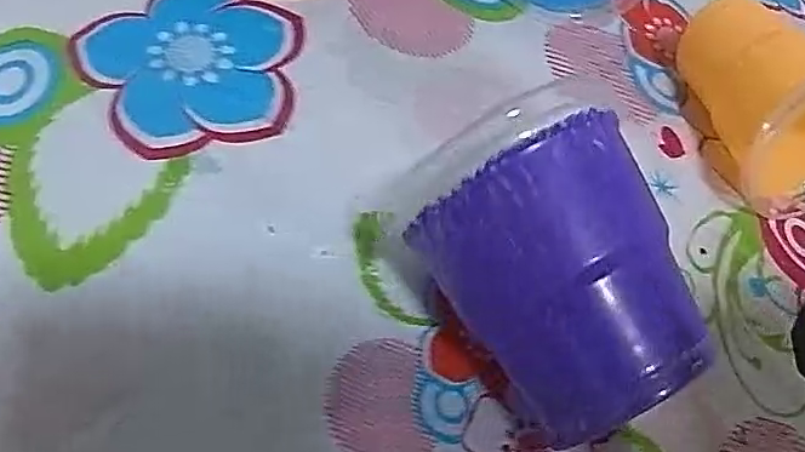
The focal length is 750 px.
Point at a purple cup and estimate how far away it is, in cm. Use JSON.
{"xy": [552, 281], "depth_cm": 17.5}
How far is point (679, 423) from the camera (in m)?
0.22
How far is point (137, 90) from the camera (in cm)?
24.5
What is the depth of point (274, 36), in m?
0.27
